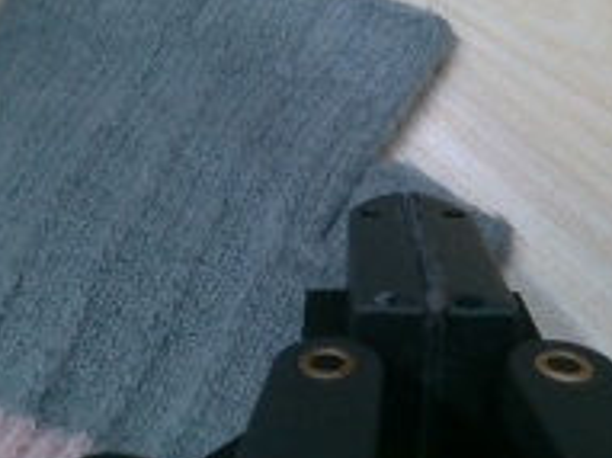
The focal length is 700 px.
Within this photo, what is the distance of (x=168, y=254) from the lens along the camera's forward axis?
0.119 meters

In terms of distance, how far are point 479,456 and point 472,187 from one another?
0.060m

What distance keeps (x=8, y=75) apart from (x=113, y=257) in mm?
48

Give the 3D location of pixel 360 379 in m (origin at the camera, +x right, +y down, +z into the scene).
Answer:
(0.005, 0.014, 0.067)

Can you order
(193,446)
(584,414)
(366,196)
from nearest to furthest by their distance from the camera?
(584,414) < (193,446) < (366,196)

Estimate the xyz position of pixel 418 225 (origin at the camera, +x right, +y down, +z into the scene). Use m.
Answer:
(0.015, 0.000, 0.092)

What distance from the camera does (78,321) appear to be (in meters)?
0.116

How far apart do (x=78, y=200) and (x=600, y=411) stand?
94 millimetres

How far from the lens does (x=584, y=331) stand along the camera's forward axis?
113mm

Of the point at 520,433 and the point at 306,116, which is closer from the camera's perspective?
the point at 520,433

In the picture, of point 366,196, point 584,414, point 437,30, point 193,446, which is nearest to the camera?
point 584,414

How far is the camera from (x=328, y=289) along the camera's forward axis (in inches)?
3.51

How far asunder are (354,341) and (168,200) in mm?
59

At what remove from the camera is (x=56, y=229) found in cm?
12.2

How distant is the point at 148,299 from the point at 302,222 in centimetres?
2.9

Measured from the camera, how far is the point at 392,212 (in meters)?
0.095

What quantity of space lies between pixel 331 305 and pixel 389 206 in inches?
0.73

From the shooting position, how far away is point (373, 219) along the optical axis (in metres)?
0.094

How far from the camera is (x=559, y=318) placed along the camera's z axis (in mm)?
114

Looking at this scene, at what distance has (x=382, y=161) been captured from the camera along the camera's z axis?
0.419ft

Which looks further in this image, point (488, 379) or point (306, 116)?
point (306, 116)

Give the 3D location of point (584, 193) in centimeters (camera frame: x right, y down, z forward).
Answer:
(5.0, -0.6, 12.2)

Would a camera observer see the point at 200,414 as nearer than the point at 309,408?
No
